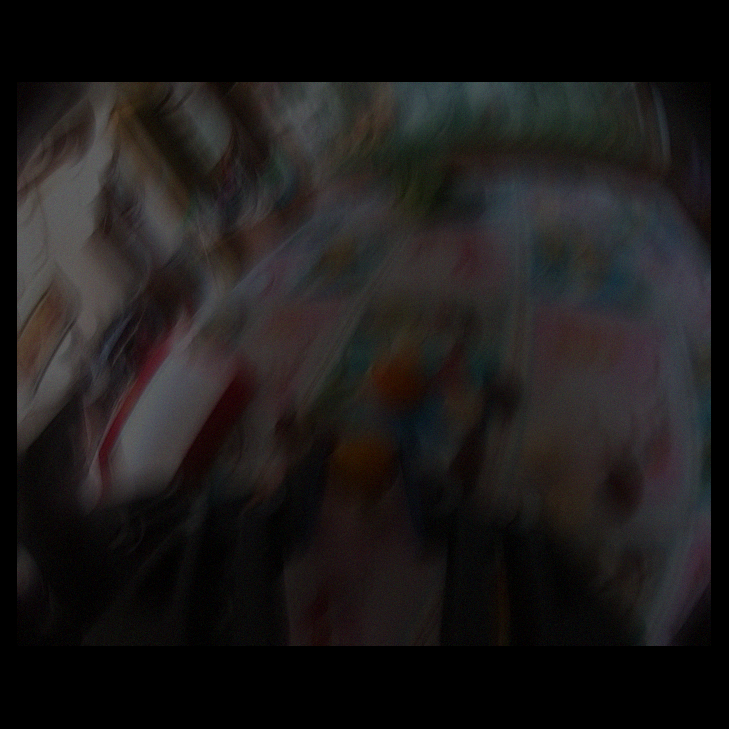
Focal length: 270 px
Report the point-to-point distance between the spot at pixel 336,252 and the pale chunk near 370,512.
13.0 inches
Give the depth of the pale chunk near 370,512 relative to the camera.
4.6 inches
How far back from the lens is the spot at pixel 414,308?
8.4 inches
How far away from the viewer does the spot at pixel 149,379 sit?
13.2 inches
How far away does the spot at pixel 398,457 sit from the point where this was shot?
4.4 inches
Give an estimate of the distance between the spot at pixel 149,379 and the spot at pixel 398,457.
16.6 inches
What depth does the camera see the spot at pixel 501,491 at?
4.4 inches
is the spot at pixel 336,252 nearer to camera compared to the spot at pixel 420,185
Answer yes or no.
no
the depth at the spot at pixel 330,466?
4.3 inches
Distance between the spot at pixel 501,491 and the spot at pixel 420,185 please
13.8 inches
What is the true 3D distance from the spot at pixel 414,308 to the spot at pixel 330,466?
6.0 inches
